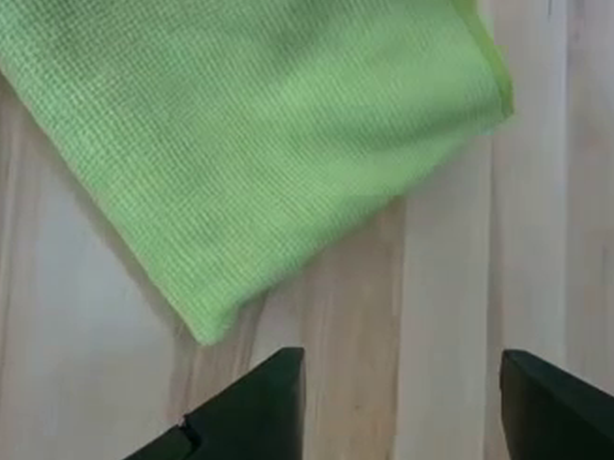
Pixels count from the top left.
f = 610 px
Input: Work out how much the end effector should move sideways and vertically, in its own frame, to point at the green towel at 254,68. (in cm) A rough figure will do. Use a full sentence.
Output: To line the gripper up with the green towel at 254,68 in its own frame, it should move 4 centimetres to the left and 5 centimetres up.
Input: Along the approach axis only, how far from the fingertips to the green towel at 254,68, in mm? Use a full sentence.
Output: Depth-wise, along the approach, the green towel at 254,68 lies in front of the fingers by 121 millimetres.
